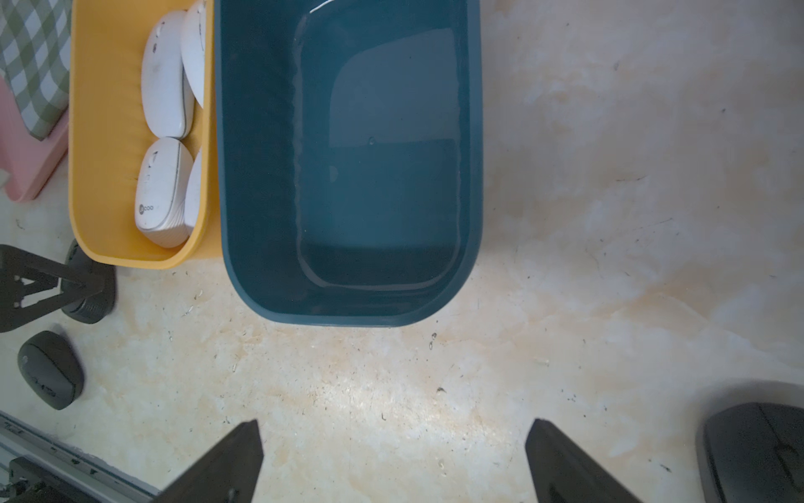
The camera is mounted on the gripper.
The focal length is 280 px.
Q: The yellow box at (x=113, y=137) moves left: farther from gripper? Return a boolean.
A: true
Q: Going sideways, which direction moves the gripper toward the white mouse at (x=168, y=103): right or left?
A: left
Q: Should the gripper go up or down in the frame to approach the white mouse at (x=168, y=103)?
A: up
